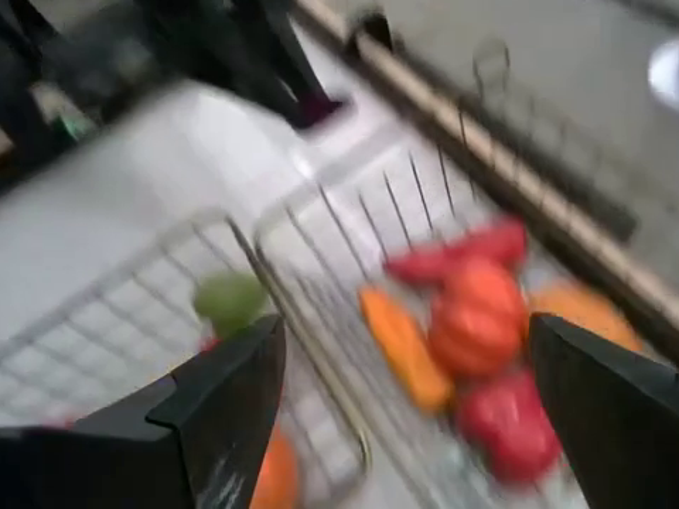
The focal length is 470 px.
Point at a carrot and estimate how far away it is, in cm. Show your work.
Position in the image: (398, 337)
Edges: (370, 287), (440, 408)
Span in the image = √((440 - 370)² + (408 - 287)²) = 140 px
Real span ≈ 11.5 cm
Depth = focal length · real span / span in the image = 470 · 11.5 / 140 = 38.6 cm
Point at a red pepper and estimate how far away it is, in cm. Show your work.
Position in the image: (502, 419)
Edges: (488, 383), (527, 482)
Span in the image = √((527 - 488)² + (482 - 383)²) = 106 px
Real span ≈ 6.6 cm
Depth = focal length · real span / span in the image = 470 · 6.6 / 106 = 29.3 cm
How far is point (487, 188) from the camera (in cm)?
44.4
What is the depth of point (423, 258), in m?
0.399
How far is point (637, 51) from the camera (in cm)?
158.4
